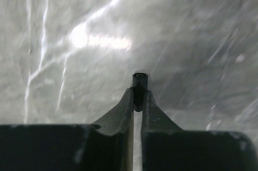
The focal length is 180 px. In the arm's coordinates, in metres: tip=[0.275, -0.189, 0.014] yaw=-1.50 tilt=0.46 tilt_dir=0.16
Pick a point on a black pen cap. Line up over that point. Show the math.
Black pen cap: at (139, 80)
Where the gripper would land: (142, 90)
Error right in the image ≈ -0.001 m
Error up in the image ≈ 0.013 m
Image right, in the arm's axes = (cos(yaw), sin(yaw)) = (cos(-1.50), sin(-1.50)) = (0.071, -0.997)
Image up, in the arm's axes = (-sin(yaw), cos(yaw)) = (0.997, 0.071)
Move = error right × image right + error up × image up = -0.001 × (0.071, -0.997) + 0.013 × (0.997, 0.071) = (0.013, 0.002) m
New position = tip + move = (0.275, -0.189) + (0.013, 0.002) = (0.288, -0.187) m
Length of the move = √(0.013² + 0.002²) = 0.013 m
Lined up already (within 0.02 m)? 0.013 < 0.02, so yes
